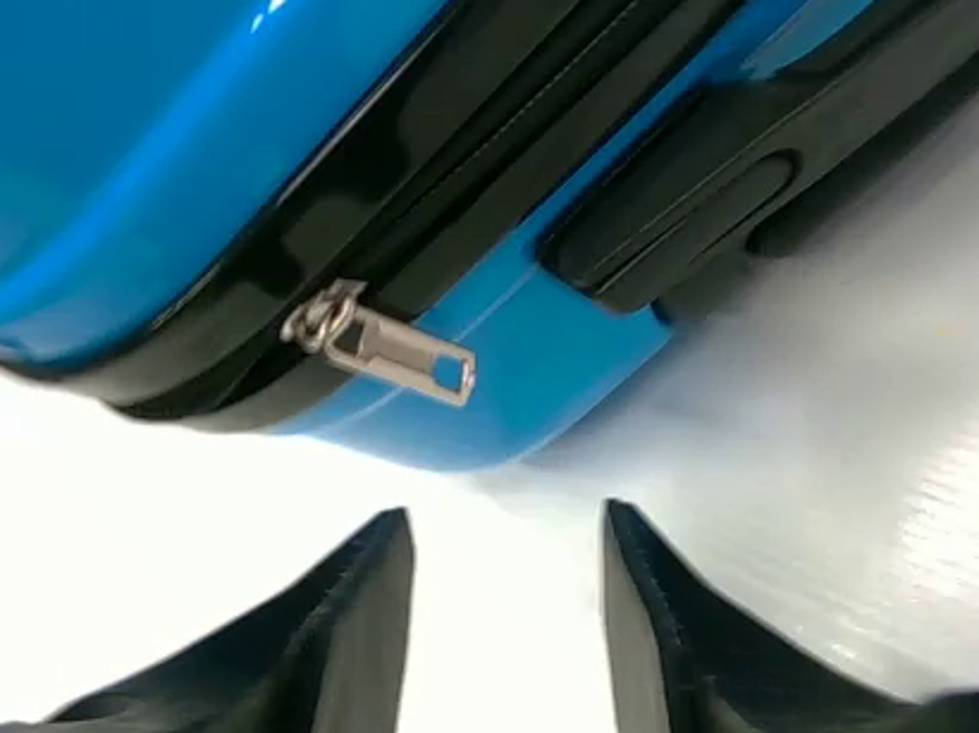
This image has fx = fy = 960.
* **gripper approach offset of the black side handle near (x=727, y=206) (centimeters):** 5.6
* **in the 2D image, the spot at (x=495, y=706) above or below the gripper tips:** below
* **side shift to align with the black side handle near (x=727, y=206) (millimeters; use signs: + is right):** 41
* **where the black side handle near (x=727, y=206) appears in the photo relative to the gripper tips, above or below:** above
